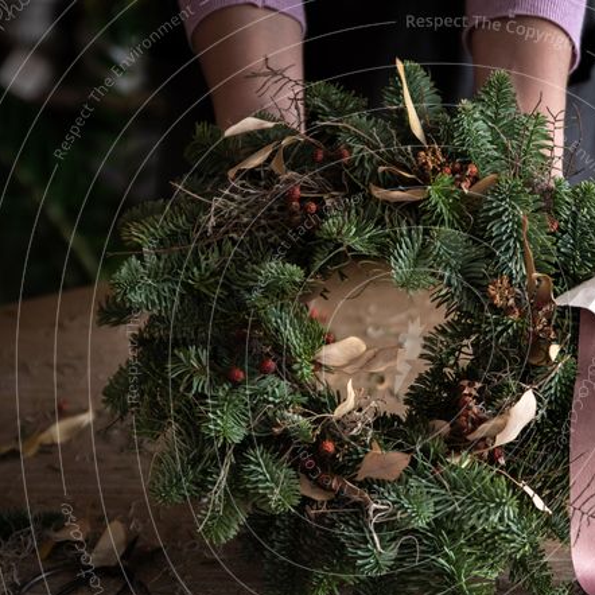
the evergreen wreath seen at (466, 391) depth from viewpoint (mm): 920
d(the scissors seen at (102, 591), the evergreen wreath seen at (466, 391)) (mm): 273
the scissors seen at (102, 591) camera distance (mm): 1008
